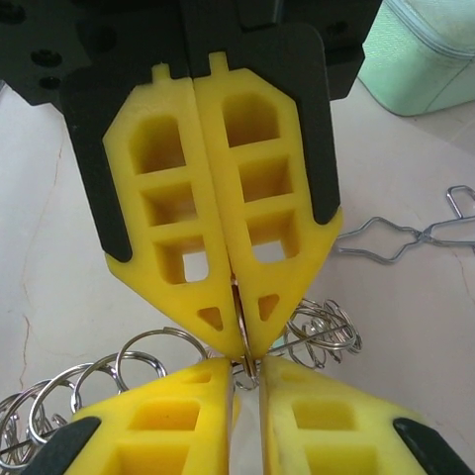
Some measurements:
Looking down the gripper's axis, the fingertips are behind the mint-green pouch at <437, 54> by 34.8 cm.
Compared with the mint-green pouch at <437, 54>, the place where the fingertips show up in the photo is lower.
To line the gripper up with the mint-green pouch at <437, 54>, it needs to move 18.6 cm to the right.
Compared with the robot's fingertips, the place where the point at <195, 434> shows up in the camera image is lower.
